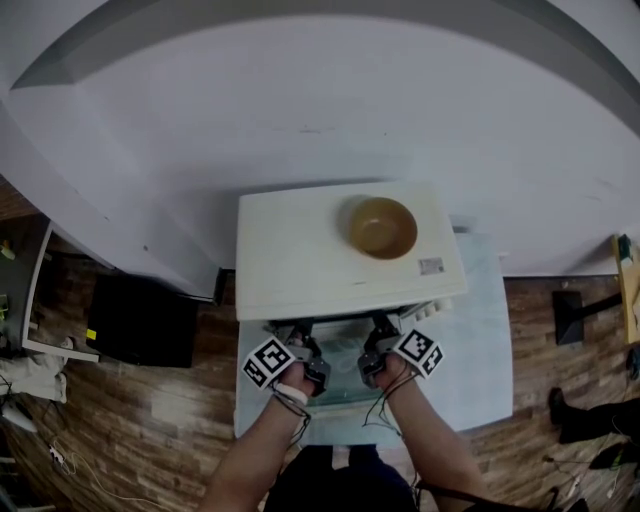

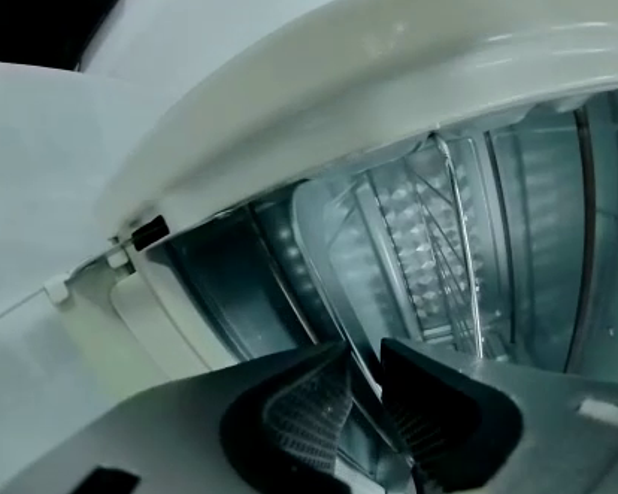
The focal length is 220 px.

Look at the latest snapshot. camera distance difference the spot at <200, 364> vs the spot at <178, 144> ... 1.6 inches
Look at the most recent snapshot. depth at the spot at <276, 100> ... 1.5 inches
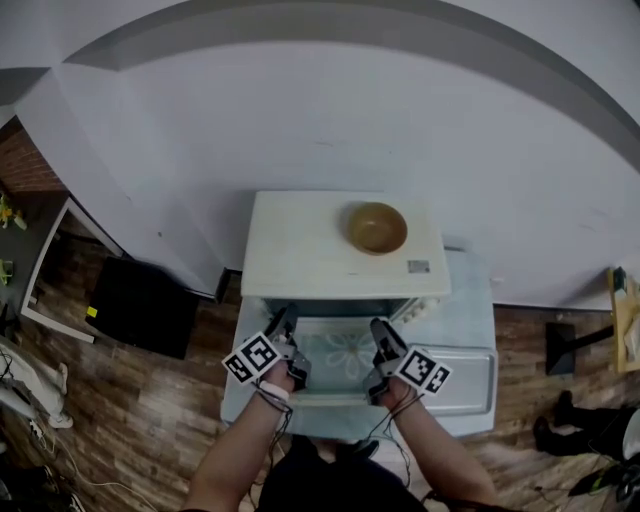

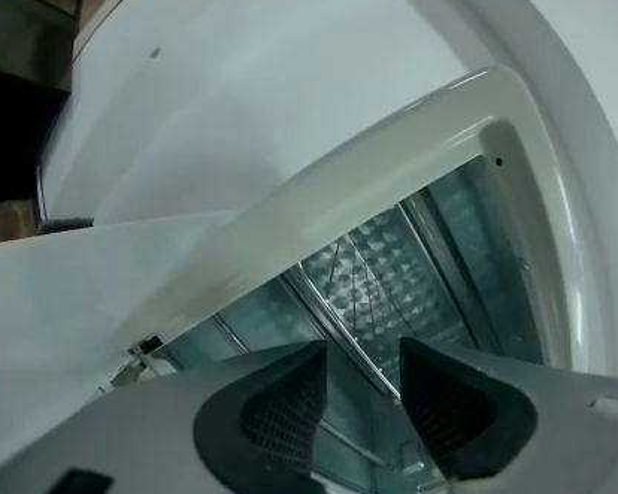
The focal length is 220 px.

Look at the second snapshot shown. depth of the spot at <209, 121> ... 1.8 inches
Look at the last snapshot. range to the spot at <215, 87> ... 19.9 inches
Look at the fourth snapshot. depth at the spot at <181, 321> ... 4.2 inches
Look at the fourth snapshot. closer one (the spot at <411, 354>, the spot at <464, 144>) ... the spot at <464, 144>
